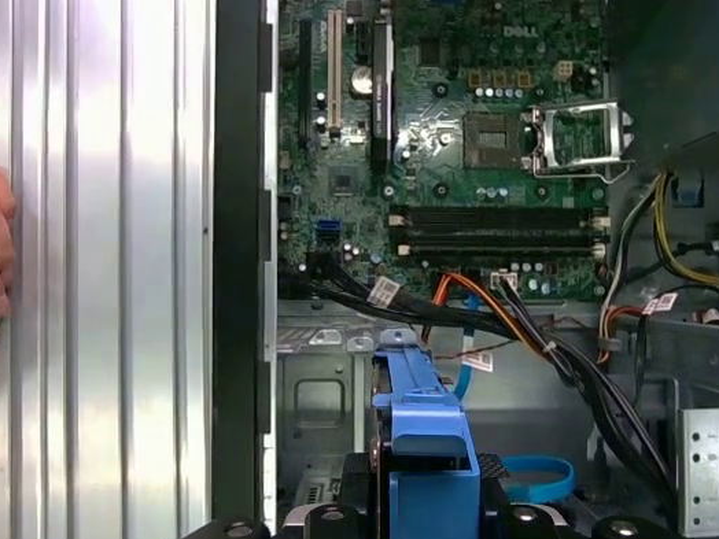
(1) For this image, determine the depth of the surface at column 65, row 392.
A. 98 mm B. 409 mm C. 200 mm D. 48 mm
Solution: B
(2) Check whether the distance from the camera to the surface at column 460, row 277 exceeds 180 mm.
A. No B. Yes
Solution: B
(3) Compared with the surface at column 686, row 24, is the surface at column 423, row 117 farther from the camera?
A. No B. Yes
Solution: B
